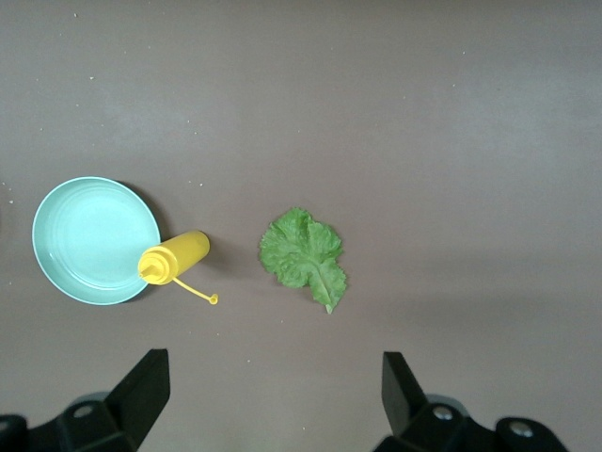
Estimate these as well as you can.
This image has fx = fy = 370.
[request] Is the leaf small enough across to fit a 29 centimeters opening? Write 1 for yes and 0 for no.
[reply] 1
[request] From the camera, how far is the mint-green plate? Reply in plain English.
[reply] Looking through the camera, the mint-green plate is about 56.7 centimeters away.
[request] Which is the more distant of the yellow squeeze bottle and the leaf? Reply in plain English.
[reply] Of the yellow squeeze bottle and the leaf, the camera is farther from the leaf.
